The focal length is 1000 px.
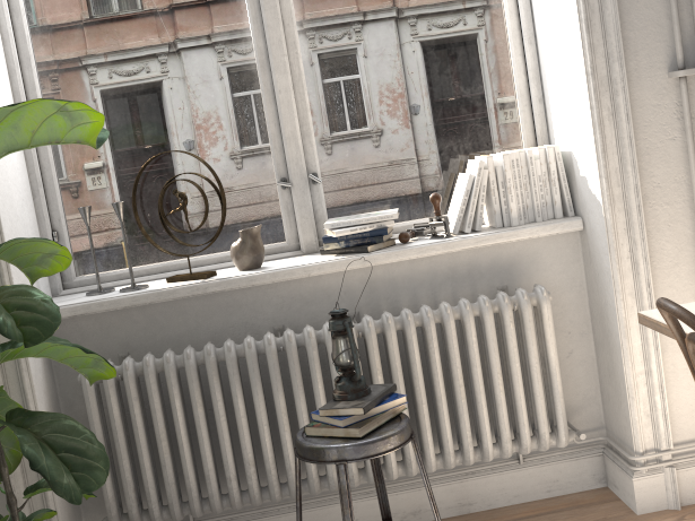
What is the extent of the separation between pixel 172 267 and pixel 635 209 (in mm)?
1552

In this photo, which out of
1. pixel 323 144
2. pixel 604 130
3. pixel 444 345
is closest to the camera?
pixel 604 130

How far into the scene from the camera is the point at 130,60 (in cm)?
339

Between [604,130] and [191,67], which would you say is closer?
[604,130]

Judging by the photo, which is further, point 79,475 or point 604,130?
point 604,130

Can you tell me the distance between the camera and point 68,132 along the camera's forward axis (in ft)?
8.11

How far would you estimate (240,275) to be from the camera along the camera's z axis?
10.5 feet

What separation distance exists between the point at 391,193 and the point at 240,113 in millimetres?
596

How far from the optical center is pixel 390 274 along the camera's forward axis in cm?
332

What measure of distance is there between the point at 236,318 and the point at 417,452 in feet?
2.70

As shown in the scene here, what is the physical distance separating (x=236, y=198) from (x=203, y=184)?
121 mm

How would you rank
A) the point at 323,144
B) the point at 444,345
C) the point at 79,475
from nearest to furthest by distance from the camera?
the point at 79,475 < the point at 444,345 < the point at 323,144

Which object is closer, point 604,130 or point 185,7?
point 604,130

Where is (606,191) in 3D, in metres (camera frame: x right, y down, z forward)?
(0.79, -0.21, 3.06)

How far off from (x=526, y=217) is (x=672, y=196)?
49 cm

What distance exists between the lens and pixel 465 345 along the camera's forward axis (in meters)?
3.28

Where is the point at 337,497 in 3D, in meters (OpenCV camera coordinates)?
(-0.03, 0.80, 3.38)

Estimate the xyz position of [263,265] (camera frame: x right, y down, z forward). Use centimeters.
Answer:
(-28, 1, 338)

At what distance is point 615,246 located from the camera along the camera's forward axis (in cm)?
308

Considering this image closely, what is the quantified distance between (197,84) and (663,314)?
192cm

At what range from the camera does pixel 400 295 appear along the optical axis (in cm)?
333

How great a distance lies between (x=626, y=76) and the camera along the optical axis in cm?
300

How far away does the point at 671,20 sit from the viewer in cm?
304
